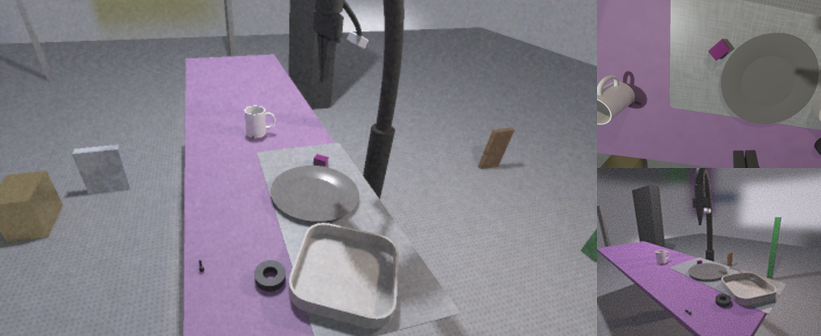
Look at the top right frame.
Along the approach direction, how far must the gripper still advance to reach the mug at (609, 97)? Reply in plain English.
Estimated 229 mm.

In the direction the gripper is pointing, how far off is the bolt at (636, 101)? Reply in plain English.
Something like 294 mm.

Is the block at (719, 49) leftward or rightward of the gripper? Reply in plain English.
I'm going with left.

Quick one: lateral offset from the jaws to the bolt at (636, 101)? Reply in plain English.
271 mm left or so.

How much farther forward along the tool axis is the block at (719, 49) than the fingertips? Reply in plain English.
Around 269 mm forward.

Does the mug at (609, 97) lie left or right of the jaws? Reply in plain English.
left

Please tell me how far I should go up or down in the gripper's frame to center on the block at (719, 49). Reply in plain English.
Estimate: 32 mm up.

